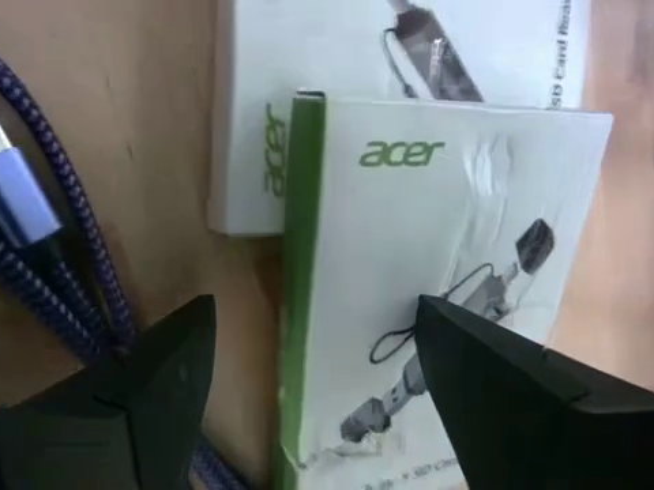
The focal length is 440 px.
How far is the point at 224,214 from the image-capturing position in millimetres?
104

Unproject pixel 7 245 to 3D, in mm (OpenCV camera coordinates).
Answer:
(-63, 0, 81)

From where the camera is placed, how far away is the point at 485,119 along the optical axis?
0.344 ft

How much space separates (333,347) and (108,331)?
0.169ft

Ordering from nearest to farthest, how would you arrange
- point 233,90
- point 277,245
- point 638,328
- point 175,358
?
point 175,358, point 233,90, point 277,245, point 638,328

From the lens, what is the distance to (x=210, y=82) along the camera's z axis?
10.7cm

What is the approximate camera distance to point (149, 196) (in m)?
0.103

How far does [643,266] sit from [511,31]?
13.8 cm

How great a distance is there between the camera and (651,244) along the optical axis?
0.213 metres

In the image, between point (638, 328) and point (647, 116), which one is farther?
point (638, 328)

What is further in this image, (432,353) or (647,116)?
(647,116)

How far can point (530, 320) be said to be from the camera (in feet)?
0.453

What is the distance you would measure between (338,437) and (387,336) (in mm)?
30

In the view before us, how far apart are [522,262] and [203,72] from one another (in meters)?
0.099

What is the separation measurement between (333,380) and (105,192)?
0.070 metres

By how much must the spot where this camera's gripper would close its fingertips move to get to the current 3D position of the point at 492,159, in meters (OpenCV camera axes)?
(0.040, -0.038, 0.000)

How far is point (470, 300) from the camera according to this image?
121mm

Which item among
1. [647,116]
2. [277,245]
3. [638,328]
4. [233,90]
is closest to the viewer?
[233,90]

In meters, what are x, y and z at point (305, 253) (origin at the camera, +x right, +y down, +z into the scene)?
(-0.005, 0.002, 0.097)

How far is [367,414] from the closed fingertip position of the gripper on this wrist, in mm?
29

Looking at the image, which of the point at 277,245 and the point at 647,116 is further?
the point at 647,116

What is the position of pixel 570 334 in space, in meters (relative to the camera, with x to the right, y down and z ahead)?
(0.100, 0.037, 0.193)

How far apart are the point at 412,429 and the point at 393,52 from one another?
0.101 meters

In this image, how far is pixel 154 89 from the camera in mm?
101

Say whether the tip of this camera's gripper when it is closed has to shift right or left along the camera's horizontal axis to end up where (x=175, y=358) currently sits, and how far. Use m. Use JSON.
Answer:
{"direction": "left", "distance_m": 0.025}

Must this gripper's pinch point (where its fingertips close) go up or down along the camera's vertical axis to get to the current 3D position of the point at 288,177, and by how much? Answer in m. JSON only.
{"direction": "up", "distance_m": 0.033}

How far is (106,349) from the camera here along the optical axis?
0.313 feet
